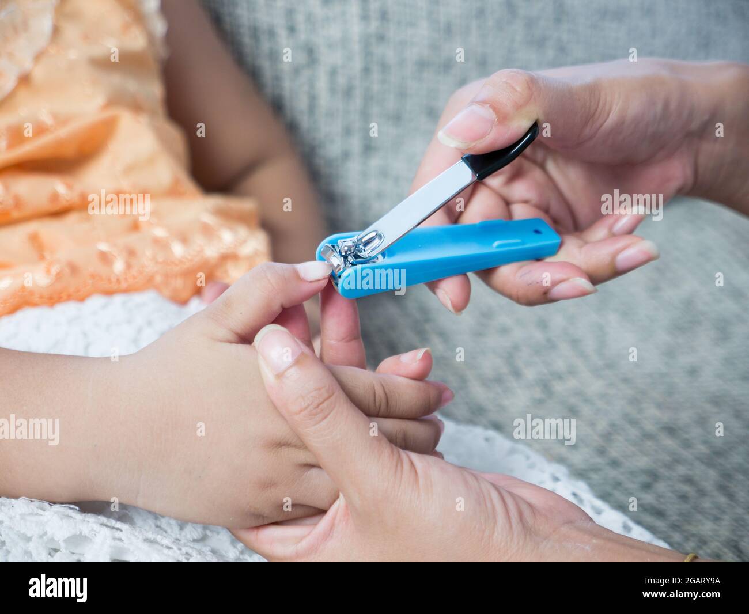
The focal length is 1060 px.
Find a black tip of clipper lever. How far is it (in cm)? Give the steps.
Pixel: (499, 155)
Endpoints: (472, 170), (538, 134)
Size in pixels = √((538 - 472)² + (170 - 134)²) = 75 px
True size ≈ 2.6 cm
Depth = focal length · true size / size in pixels = 1060 · 2.6 / 75 = 36.7 cm
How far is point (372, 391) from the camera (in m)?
0.34
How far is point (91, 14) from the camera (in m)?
0.42
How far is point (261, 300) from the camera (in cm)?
33.6
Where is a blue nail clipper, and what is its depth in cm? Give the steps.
Pixel: (435, 245)
Endpoints: (332, 274), (541, 220)
Size in pixels = √((541 - 332)² + (274 - 220)²) = 216 px
True size ≈ 7.2 cm
Depth = focal length · true size / size in pixels = 1060 · 7.2 / 216 = 35.3 cm
